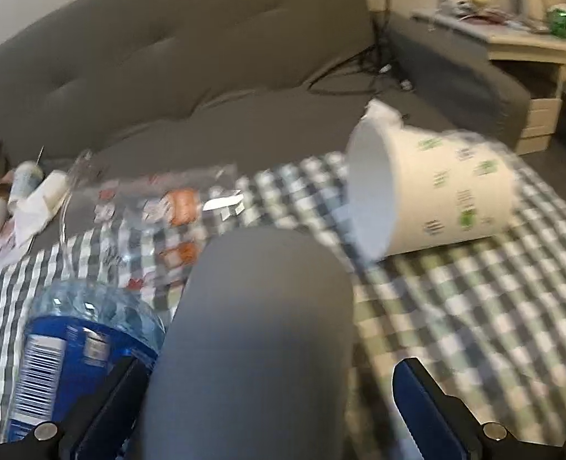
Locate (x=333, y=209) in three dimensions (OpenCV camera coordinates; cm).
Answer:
(3.2, -1.3, 21.6)

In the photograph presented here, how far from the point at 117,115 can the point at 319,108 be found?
542mm

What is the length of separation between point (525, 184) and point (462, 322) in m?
0.143

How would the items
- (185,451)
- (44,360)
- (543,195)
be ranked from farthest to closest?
(543,195) → (44,360) → (185,451)

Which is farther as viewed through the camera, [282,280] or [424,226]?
[424,226]

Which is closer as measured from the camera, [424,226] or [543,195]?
[424,226]

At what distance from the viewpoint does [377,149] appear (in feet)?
0.513

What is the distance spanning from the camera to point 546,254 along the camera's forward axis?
0.168m

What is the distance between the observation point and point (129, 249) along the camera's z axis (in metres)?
0.156

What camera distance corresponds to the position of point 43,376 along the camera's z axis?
9.3cm

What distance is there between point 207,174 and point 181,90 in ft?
2.589

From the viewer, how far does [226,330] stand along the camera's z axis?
96 mm

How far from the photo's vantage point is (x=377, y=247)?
163 mm

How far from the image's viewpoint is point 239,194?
175 mm

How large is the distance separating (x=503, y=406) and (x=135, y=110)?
97.1cm

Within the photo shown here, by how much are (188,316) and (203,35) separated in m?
0.888

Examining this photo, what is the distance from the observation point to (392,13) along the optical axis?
2.819ft

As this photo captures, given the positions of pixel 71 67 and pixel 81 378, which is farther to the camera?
pixel 71 67

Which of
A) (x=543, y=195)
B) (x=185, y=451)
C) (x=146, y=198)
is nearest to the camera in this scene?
(x=185, y=451)

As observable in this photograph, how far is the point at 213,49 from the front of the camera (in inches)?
31.77

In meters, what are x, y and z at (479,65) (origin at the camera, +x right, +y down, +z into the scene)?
(0.416, -0.363, 0.583)

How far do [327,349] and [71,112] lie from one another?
0.994m

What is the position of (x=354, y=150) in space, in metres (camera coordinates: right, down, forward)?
(0.040, -0.045, 0.187)
